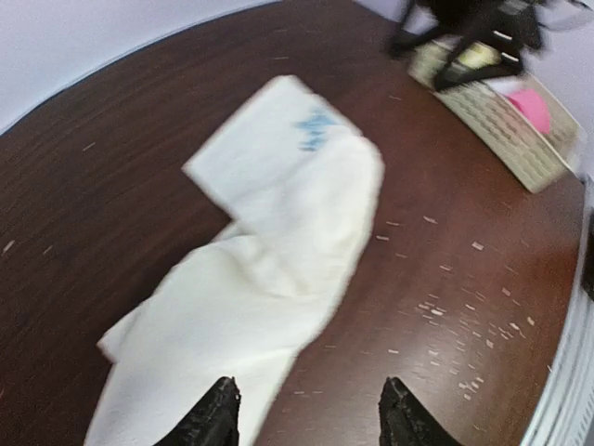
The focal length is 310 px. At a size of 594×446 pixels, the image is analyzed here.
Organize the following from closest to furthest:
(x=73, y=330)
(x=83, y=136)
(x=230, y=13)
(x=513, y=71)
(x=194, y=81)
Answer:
(x=513, y=71) → (x=73, y=330) → (x=83, y=136) → (x=194, y=81) → (x=230, y=13)

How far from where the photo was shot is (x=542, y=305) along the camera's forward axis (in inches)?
12.16

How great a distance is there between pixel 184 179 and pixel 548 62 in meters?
0.673

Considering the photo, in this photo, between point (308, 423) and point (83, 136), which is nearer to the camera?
point (308, 423)

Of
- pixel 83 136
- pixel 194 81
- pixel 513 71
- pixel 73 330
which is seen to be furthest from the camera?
pixel 194 81

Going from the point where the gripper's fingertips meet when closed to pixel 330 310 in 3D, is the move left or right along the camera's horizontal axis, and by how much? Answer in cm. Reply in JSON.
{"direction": "right", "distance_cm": 2.1}

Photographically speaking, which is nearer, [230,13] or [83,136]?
[83,136]

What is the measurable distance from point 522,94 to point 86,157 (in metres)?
0.644

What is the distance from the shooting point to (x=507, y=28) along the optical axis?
5.60 inches

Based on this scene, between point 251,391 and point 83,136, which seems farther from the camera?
point 83,136

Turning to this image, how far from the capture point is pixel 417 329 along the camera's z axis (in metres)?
0.267

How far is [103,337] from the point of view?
202 mm

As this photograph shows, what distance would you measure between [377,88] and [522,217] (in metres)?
0.275

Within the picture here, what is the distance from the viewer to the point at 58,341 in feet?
0.645

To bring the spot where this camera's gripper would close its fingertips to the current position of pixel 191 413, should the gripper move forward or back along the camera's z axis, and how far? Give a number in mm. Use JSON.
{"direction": "back", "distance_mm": 24}

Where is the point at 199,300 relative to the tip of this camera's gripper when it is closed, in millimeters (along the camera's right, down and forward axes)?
(-81, -2, 129)

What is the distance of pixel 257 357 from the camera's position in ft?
0.732

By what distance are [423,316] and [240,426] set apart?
7.40 inches

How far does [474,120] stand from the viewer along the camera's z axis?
16.04 inches

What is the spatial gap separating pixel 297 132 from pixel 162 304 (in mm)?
207

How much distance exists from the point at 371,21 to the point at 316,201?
18.61 inches

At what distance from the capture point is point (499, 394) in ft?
0.823

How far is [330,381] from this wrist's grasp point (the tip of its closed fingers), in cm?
15.8

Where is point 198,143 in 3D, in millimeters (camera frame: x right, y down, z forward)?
(-112, -93, 306)

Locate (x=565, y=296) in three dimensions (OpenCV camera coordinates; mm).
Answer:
(363, 89, 324)

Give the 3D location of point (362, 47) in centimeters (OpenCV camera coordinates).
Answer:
(9.6, -30.8, 45.4)

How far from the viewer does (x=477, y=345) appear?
0.271 meters
